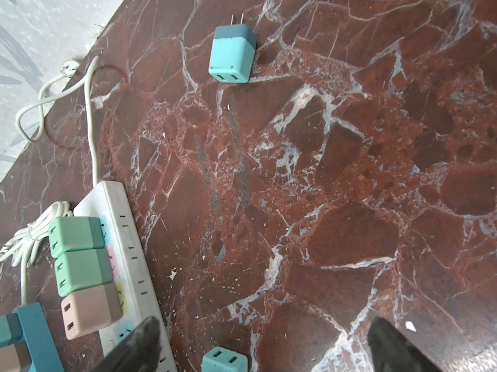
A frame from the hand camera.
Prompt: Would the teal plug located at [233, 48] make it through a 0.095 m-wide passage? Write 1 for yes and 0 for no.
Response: 1

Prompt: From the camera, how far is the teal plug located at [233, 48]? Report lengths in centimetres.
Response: Approximately 24.1 cm.

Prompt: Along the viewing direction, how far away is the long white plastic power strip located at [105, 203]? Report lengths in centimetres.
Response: 31.0 cm.

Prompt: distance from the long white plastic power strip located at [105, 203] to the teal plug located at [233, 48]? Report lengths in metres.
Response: Around 0.238 m.

